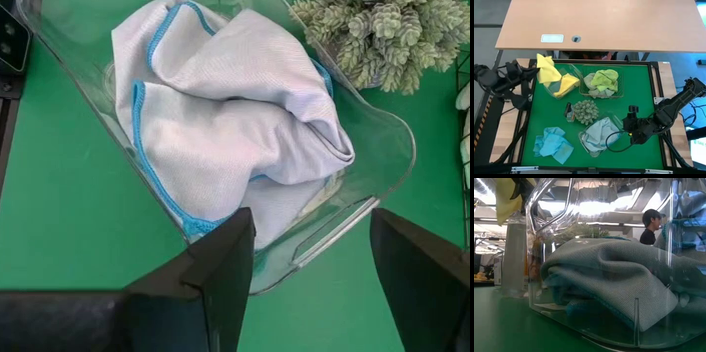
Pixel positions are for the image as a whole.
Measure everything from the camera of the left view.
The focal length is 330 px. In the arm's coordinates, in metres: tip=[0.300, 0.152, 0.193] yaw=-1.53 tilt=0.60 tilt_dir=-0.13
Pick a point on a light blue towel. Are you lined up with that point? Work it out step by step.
Light blue towel: at (233, 111)
Going straight down, the gripper lands at: (271, 242)
Gap right in the picture ~ -0.034 m
Gap up in the picture ~ 0.101 m
Picture right, in the arm's axes = (cos(yaw), sin(yaw)) = (cos(-1.53), sin(-1.53)) = (0.041, -0.999)
Picture up, in the arm's axes = (-sin(yaw), cos(yaw)) = (0.999, 0.041)
Move = gap right * picture right + gap up * picture up = -0.034 * (0.041, -0.999) + 0.101 * (0.999, 0.041) = (0.100, 0.038) m
New position = tip + move = (0.300, 0.152) + (0.100, 0.038) = (0.400, 0.190) m
Distance to move = sqrt(0.100**2 + 0.038**2) = 0.107 m
Lined up (within 0.02 m)? 0.107 >= 0.02, so no
